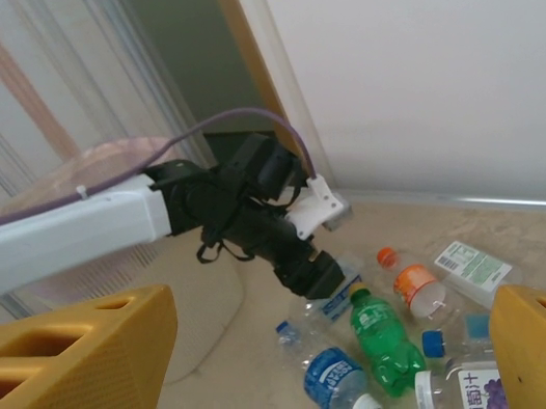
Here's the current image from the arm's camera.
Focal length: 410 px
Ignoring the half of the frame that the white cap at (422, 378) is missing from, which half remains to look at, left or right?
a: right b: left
a
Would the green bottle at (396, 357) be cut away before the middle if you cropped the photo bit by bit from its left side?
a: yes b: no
b
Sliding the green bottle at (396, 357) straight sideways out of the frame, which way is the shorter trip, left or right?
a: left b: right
b
